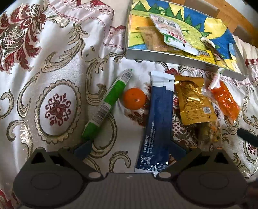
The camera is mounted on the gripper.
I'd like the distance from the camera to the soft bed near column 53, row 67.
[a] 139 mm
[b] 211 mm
[a]
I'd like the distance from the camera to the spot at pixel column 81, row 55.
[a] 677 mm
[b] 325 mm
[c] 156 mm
[c]
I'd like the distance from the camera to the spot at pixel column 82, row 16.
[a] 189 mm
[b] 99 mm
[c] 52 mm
[a]
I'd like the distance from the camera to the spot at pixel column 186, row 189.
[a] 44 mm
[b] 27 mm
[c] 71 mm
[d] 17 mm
[a]
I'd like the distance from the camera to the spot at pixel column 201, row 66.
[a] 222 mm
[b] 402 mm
[a]
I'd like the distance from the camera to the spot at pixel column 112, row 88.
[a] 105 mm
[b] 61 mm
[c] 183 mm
[c]
